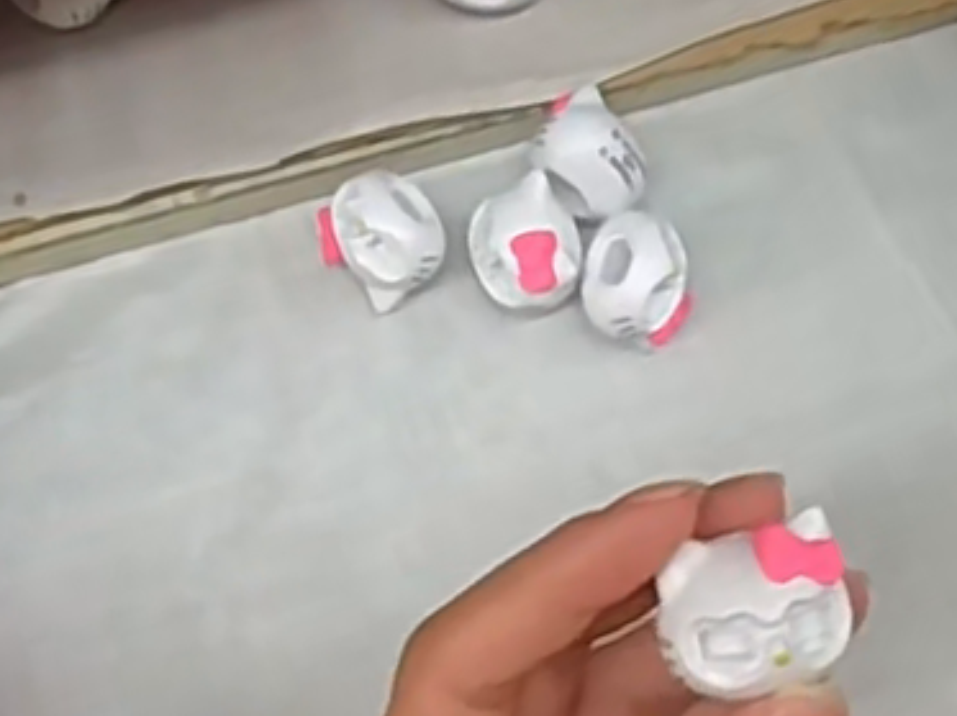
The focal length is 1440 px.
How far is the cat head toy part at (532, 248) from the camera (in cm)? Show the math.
Edge pixels: (533, 168), (533, 312)
True size ≈ 2.9 cm
Size in the image = 312 - 168 = 144 px
Distance = focal length × true size / size in the image = 1440 × 2.9 / 144 = 29.0 cm
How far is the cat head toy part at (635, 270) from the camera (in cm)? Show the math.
Edge pixels: (635, 210), (635, 345)
True size ≈ 2.7 cm
Size in the image = 345 - 210 = 135 px
Distance = focal length × true size / size in the image = 1440 × 2.7 / 135 = 28.8 cm
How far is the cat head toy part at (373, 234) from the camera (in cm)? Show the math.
Edge pixels: (335, 191), (431, 281)
True size ≈ 2.7 cm
Size in the image = √((431 - 335)² + (281 - 191)²) = 132 px
Distance = focal length × true size / size in the image = 1440 × 2.7 / 132 = 29.5 cm
